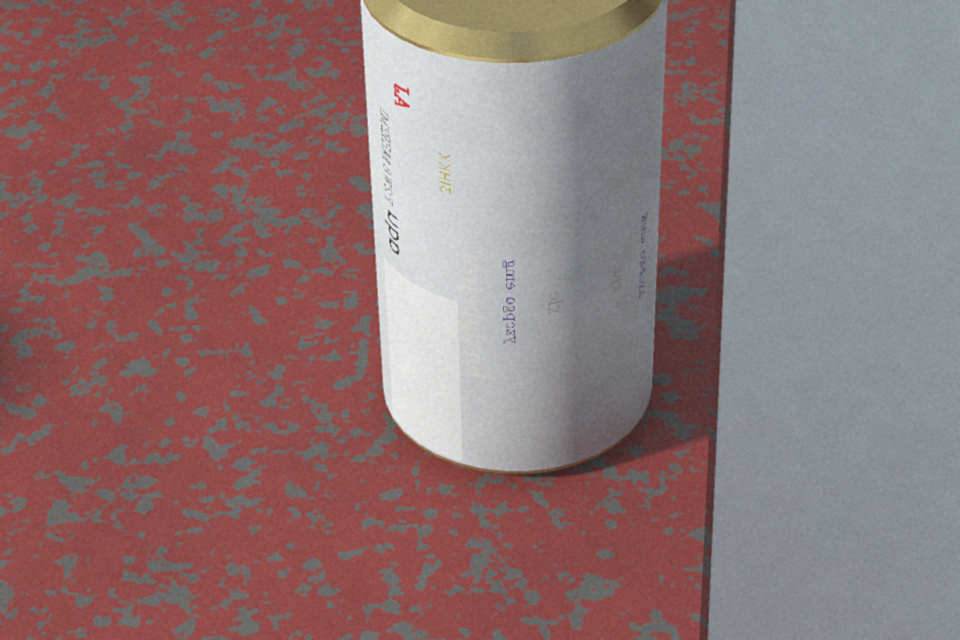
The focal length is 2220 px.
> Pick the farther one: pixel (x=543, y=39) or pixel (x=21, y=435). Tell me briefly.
Pixel (x=21, y=435), I'd say.
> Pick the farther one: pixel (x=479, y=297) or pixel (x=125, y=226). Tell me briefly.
Pixel (x=125, y=226), I'd say.
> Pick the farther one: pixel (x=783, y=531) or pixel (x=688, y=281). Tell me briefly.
Pixel (x=783, y=531), I'd say.
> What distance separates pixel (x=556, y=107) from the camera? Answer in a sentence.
It's 18.1 in away.
